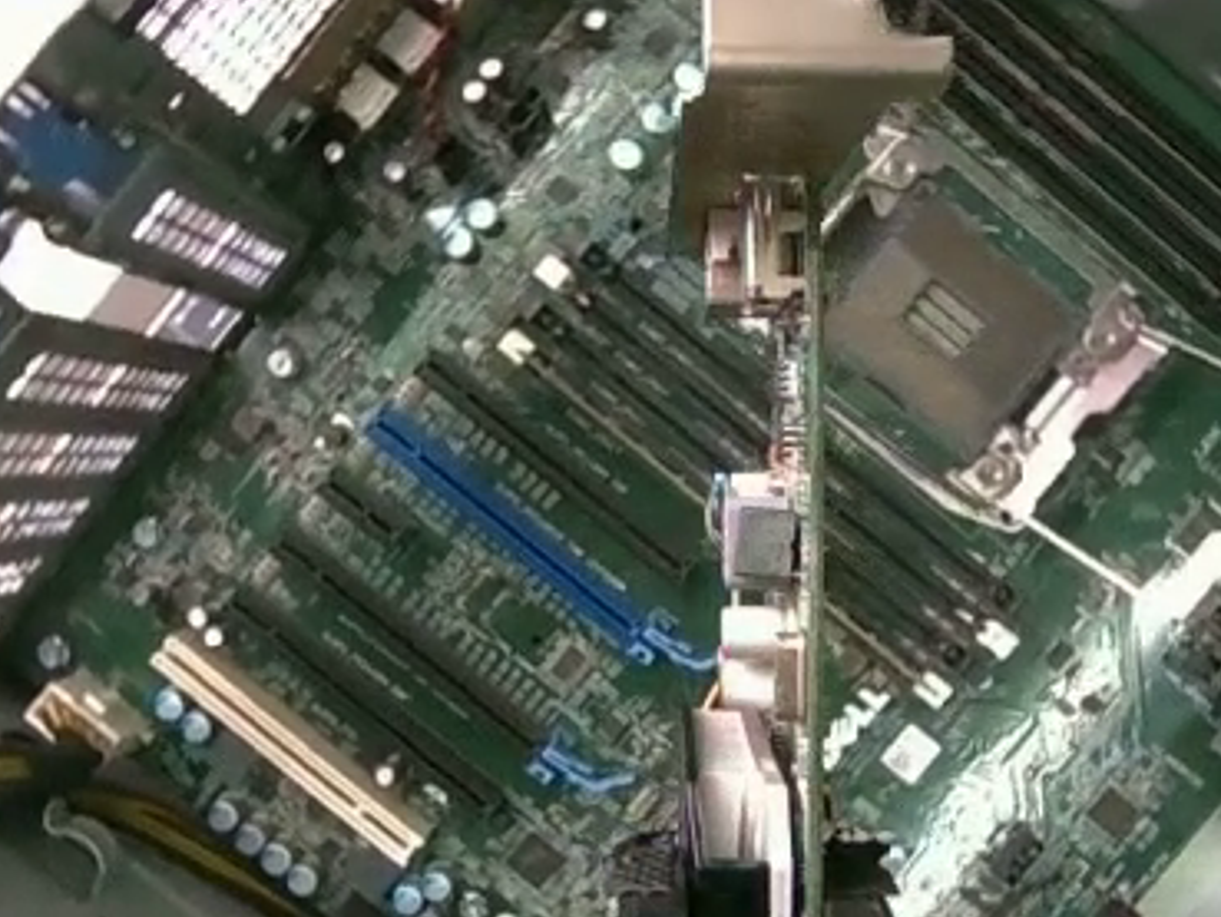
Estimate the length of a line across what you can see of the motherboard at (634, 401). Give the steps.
True size ≈ 29.5 cm
Edge pixels: (331, 154), (1179, 846)
Size in pixels = √((1179 − 331)² + (846 − 154)²) = 1095 px
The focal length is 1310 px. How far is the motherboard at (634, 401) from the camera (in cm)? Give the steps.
Distance = focal length × true size ÷ size in pixels = 1310 × 29.5 ÷ 1095 = 35.3 cm
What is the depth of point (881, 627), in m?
0.349
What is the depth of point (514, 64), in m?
0.345
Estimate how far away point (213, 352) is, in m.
0.341
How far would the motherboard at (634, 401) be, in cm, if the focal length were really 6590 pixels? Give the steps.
Distance = focal length × true size ÷ size in pixels = 6590 × 29.5 ÷ 1095 = 177.5 cm
